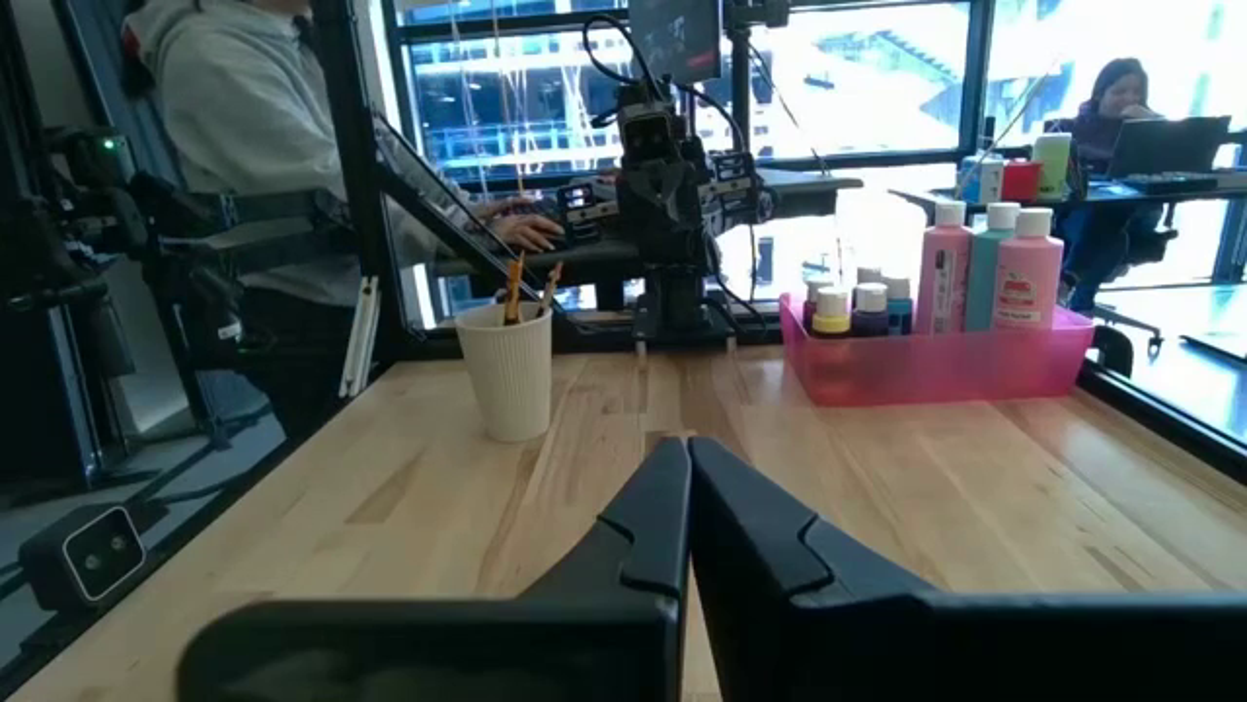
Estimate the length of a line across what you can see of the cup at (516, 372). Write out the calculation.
True span ≈ 6.9 cm
Endpoints: (468, 372), (550, 372)
Apparent span = 550 - 468 = 82 px
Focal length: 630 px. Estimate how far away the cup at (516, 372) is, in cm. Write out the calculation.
Distance from the camera = focal length · true span / apparent span = 630 · 6.9 / 82 = 53.0 cm
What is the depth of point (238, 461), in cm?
243.0
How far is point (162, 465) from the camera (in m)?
2.43
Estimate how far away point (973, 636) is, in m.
0.04
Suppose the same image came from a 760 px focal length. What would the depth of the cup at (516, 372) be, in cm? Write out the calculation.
Distance from the camera = focal length · true span / apparent span = 760 · 6.9 / 82 = 64.0 cm
